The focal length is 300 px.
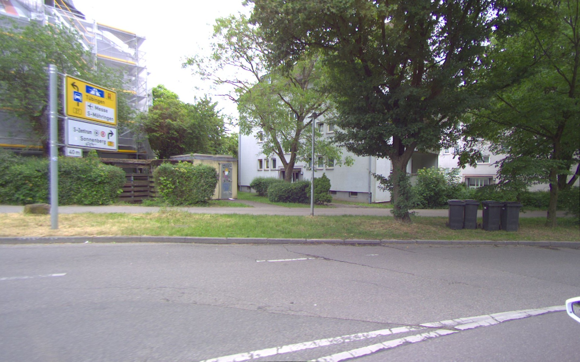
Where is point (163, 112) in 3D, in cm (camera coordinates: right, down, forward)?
(-885, -464, 2047)

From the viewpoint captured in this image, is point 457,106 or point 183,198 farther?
point 183,198

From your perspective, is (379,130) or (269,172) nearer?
(379,130)

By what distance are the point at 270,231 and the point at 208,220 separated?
2.25 m

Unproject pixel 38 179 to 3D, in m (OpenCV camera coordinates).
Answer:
(-10.91, -0.18, 12.78)

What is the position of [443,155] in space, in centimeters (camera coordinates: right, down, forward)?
(1921, -342, 3785)

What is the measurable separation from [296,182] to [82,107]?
12.3 m

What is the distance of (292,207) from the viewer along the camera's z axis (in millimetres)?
14751

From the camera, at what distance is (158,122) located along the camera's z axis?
20.4 m

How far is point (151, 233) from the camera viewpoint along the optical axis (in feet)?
23.4

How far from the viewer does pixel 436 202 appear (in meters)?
18.8

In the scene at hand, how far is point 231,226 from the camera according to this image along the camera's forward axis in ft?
27.0

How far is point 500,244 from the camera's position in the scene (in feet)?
26.0

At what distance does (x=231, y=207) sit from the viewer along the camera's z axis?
45.6ft

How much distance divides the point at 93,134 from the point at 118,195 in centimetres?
956

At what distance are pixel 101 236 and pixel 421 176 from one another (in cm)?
1732

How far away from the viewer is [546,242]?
8.29 m

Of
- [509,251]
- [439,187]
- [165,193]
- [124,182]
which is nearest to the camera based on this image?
[509,251]

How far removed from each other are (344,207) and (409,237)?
25.2 feet

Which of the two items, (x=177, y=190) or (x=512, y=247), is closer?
(x=512, y=247)

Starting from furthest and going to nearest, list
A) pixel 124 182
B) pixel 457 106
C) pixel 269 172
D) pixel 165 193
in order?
pixel 269 172
pixel 124 182
pixel 165 193
pixel 457 106

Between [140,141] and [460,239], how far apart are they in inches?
824

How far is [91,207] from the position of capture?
11782 millimetres
